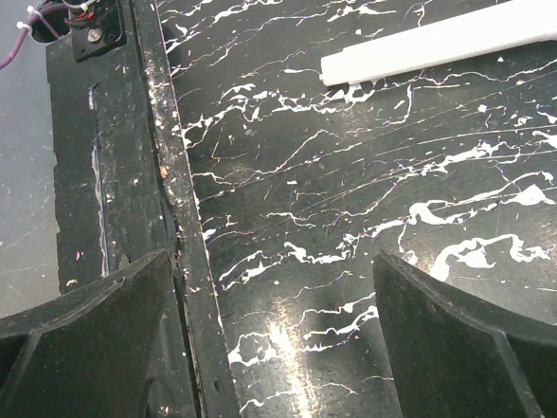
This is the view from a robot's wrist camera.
[INFO] the spot at (82, 45) camera distance: 450 millimetres
[INFO] the spot at (469, 380) camera depth: 77 millimetres
[INFO] the spot at (146, 286) z-depth: 121 millimetres
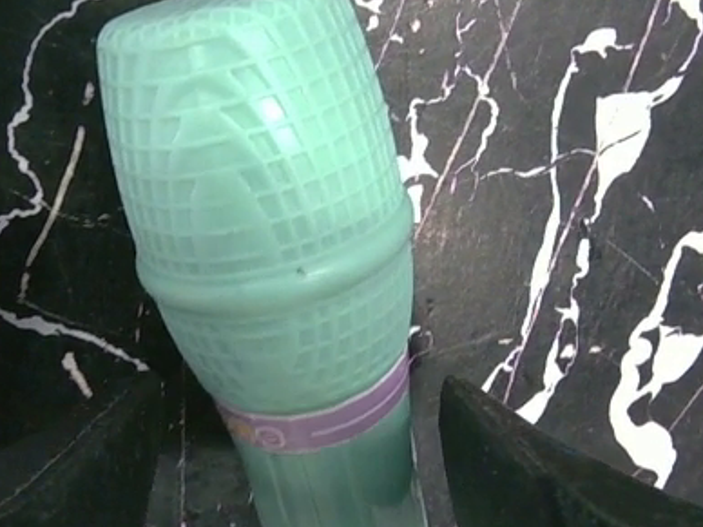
[INFO] the spot at (93, 120) camera distance: 126 millimetres
[INFO] the spot at (497, 127) camera depth: 146 millimetres
[INFO] the spot at (4, 207) z-depth: 127 millimetres
